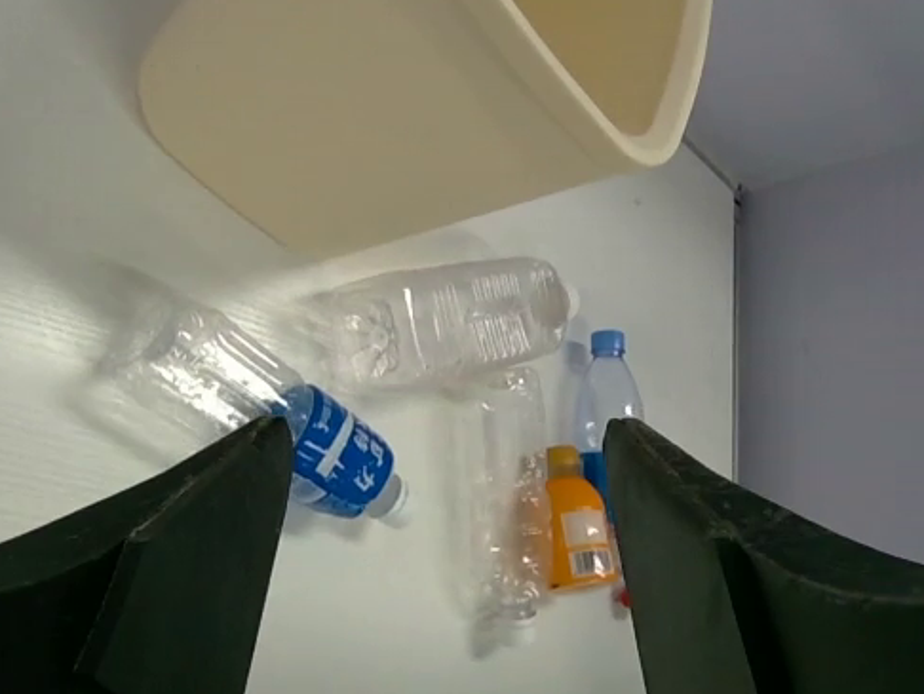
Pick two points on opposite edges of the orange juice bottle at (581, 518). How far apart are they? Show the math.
True size: about 10.9 cm
Opposite edges: (581, 458), (583, 586)
Apparent size = sqrt((583 - 581)^2 + (586 - 458)^2) = 128 px
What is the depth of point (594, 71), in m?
0.437
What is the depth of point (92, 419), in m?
0.395
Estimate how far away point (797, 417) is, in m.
0.959
